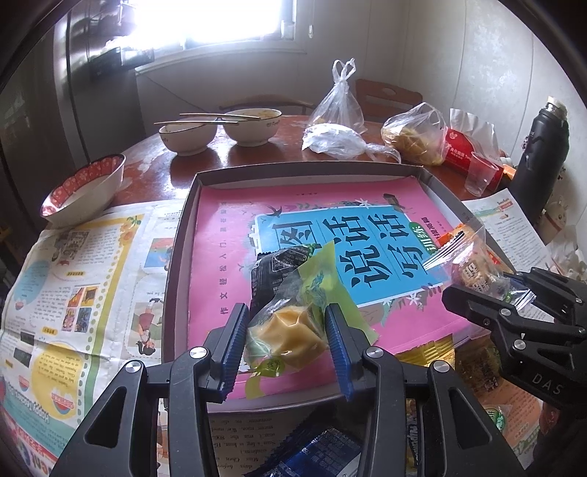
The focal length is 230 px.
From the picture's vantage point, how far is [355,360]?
0.08m

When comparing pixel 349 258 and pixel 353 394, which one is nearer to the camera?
pixel 353 394

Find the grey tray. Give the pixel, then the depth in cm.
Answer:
(176, 257), 15.1 cm

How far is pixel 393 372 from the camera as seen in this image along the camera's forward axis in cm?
6.5

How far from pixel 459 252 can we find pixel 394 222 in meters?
0.11

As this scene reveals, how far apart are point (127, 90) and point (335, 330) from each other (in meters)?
1.27

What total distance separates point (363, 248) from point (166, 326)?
167mm

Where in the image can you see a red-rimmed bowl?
[83, 189]

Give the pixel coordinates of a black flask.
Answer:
[541, 154]

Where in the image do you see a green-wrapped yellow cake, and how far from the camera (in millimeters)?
[284,332], 100 millimeters

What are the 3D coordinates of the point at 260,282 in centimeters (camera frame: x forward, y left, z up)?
(12.7, 1.6, -1.8)

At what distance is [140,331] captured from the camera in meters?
0.14

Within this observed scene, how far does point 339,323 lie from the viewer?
3.96 inches

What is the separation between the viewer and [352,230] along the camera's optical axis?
21.2 cm

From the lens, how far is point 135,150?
42.1cm

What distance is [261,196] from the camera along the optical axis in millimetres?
243

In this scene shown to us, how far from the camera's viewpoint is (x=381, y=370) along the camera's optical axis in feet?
0.22

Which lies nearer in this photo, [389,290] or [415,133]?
[389,290]

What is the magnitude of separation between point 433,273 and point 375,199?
0.12 meters

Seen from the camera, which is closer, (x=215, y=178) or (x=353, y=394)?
(x=353, y=394)

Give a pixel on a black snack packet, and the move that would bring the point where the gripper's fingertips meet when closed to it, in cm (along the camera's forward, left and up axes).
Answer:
(273, 273), offset (-0.2, 0.9, 2.2)

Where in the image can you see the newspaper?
(73,294)

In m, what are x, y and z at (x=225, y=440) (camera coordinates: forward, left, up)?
(0.097, 0.038, -0.114)
